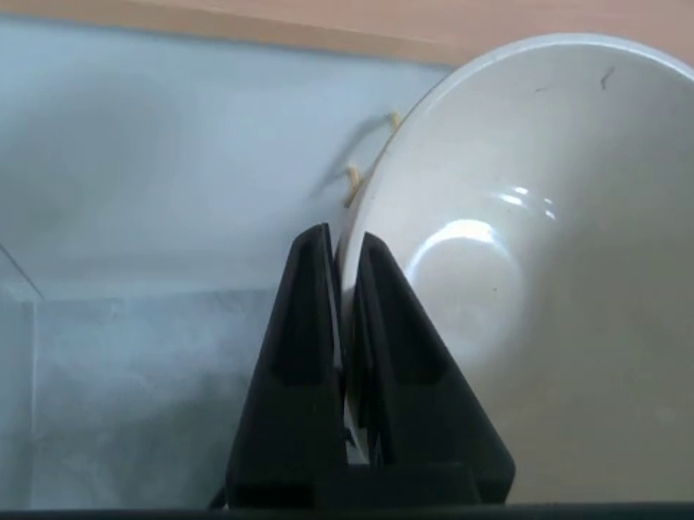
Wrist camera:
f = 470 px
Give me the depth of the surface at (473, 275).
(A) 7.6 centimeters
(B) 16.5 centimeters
(B)
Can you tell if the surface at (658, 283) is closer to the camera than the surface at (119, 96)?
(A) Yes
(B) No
(A)
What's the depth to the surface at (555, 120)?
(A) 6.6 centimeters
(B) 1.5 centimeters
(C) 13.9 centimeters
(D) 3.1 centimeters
(C)
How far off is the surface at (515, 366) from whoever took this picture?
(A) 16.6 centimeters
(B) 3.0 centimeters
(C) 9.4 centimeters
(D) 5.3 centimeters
(A)
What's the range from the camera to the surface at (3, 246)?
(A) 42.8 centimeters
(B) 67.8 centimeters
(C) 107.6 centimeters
(A)
